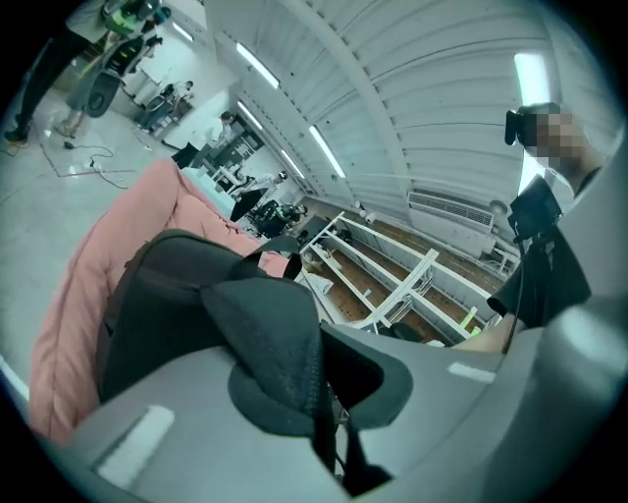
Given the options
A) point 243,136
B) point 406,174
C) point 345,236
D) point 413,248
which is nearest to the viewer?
point 406,174

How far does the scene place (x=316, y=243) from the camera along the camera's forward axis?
3153 mm

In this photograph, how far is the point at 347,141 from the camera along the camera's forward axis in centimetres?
248.1

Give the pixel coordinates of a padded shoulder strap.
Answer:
[270,334]

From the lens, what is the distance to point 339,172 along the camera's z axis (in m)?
2.903

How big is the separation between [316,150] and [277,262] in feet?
13.273

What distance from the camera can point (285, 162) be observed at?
4.639 metres

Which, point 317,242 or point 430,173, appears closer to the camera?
point 430,173

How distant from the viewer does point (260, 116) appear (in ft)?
11.961

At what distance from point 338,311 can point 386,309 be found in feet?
2.854

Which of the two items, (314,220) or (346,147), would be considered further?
(314,220)

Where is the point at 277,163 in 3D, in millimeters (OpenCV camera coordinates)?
(-1205, -2972, 4565)

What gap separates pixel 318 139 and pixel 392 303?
2.985 metres

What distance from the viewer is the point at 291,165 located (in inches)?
180.33

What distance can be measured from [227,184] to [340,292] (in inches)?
151.88

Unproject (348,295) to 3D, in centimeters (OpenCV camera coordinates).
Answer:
(63.1, 77.7, 249.0)

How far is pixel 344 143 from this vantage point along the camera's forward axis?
2590mm

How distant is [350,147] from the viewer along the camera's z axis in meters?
2.576
